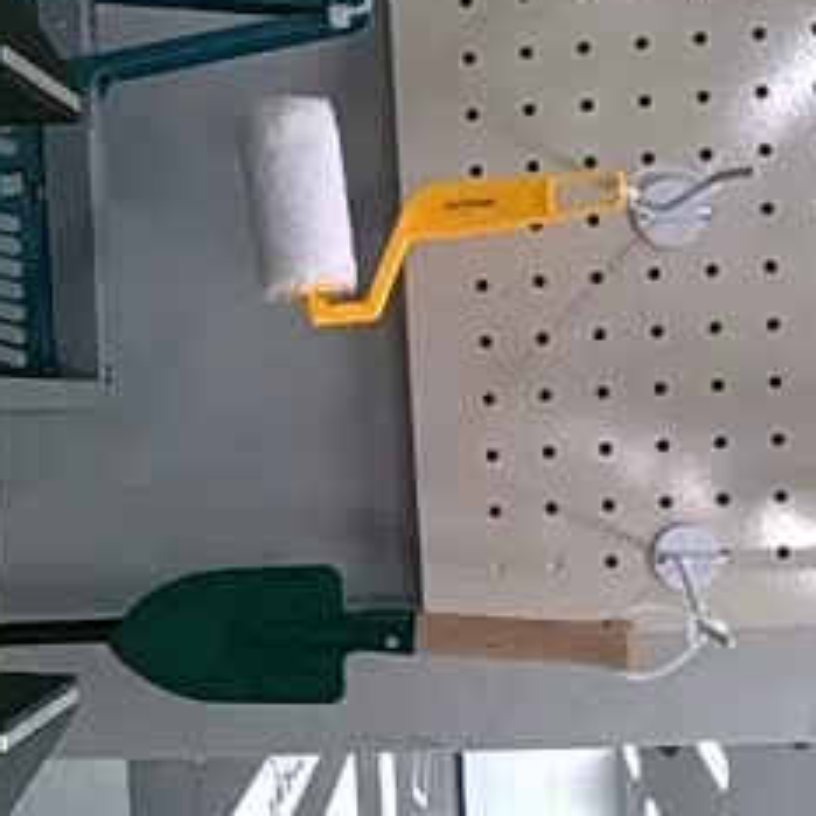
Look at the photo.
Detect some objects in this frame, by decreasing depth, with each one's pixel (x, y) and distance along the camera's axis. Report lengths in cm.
1. white hook: [688, 562]; 38.5 cm
2. white hook: [667, 204]; 37.8 cm
3. yellow paint roller: [292, 148]; 30.0 cm

